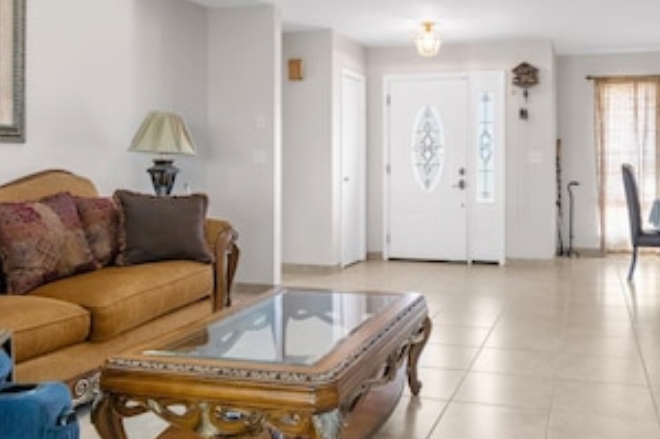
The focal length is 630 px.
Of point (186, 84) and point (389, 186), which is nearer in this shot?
point (186, 84)

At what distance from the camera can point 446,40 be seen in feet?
21.8

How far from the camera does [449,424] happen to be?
2.62 meters

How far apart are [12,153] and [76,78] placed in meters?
0.67

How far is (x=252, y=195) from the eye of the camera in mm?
5441

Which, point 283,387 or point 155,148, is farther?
point 155,148

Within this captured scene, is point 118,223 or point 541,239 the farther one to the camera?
point 541,239

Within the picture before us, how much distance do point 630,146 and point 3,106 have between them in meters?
6.30

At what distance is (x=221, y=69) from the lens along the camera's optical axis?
550 centimetres

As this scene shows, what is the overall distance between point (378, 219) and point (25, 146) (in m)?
4.03

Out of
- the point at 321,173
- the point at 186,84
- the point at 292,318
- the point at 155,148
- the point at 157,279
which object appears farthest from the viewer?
the point at 321,173

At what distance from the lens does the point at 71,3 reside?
4159mm

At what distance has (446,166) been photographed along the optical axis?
687 cm

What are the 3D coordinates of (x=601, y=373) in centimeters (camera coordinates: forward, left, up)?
(312, -139, -78)

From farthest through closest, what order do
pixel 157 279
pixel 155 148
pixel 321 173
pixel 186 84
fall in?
pixel 321 173, pixel 186 84, pixel 155 148, pixel 157 279

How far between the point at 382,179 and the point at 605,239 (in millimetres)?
2778

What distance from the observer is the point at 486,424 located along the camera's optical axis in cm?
260

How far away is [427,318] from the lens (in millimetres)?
2886

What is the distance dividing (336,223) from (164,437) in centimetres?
410

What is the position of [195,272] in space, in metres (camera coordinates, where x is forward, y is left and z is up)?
(3.64, 0.72, -0.28)

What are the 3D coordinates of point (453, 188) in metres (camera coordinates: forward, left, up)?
(6.85, -1.39, 0.35)

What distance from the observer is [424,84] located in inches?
272

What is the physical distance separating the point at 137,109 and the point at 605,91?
5.29 meters
